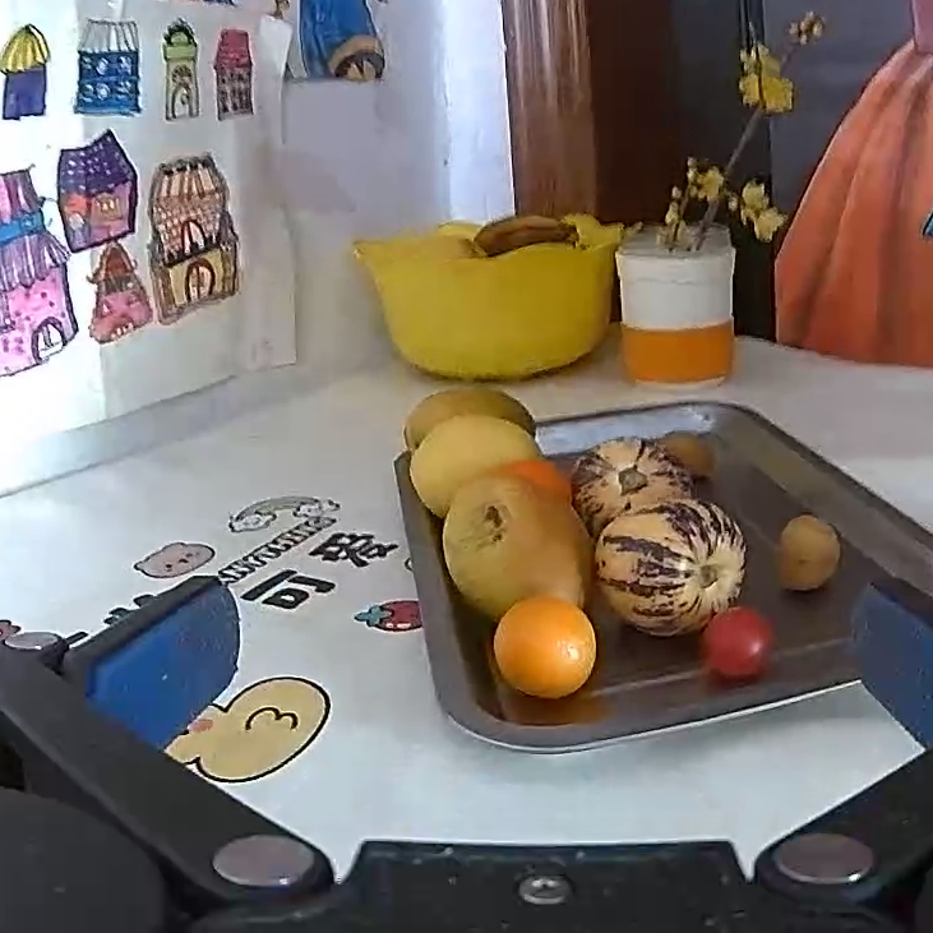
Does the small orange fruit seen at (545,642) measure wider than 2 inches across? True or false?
false

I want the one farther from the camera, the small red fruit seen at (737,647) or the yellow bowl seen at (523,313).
the yellow bowl

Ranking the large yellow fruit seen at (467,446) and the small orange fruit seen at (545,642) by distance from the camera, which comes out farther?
the large yellow fruit

